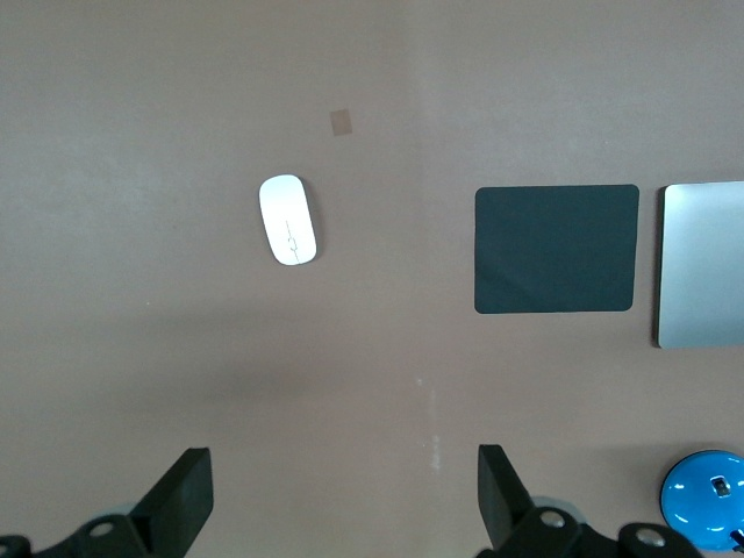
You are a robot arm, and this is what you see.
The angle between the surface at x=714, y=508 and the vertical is 77°.
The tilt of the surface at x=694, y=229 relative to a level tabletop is 0°.
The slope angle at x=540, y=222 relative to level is 0°.
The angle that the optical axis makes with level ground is 81°.
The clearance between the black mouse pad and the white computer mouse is 202 mm.
